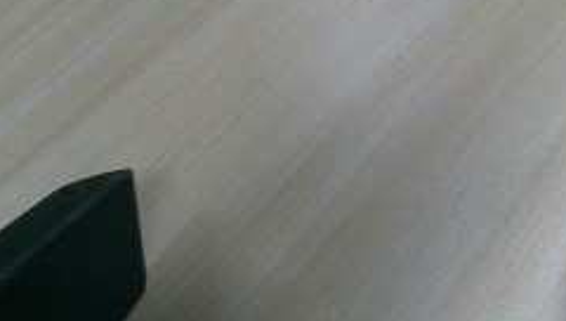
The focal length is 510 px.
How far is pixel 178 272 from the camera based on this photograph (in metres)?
0.103

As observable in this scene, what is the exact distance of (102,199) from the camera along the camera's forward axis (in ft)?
0.250

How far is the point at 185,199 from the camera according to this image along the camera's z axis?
110 mm

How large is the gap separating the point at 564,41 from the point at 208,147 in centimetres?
8.8

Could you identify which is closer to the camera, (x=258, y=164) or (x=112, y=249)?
(x=112, y=249)

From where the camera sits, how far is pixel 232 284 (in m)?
0.101

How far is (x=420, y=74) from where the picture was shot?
11.7 centimetres

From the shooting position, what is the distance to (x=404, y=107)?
114 mm

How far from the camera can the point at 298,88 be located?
119 millimetres

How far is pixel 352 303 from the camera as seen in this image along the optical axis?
9.7 centimetres

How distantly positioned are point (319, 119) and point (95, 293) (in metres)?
0.060

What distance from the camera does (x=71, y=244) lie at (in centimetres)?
6.9

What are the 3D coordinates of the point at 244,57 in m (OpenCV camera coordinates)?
(-0.009, -0.025, 0.125)

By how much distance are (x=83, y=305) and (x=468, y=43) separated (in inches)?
3.86

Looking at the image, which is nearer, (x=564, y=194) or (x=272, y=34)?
(x=564, y=194)

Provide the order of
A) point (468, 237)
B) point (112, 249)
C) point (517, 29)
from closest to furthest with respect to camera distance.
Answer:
point (112, 249), point (468, 237), point (517, 29)

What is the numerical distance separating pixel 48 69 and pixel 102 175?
58mm

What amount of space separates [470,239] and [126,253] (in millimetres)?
64

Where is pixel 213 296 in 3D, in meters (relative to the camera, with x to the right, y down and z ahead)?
(-0.013, 0.026, 0.100)

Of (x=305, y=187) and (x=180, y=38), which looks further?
(x=180, y=38)

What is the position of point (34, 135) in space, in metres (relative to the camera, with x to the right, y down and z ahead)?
(-0.055, -0.006, 0.121)

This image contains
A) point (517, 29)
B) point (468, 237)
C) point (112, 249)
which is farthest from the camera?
point (517, 29)

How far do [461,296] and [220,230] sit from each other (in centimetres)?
4.9
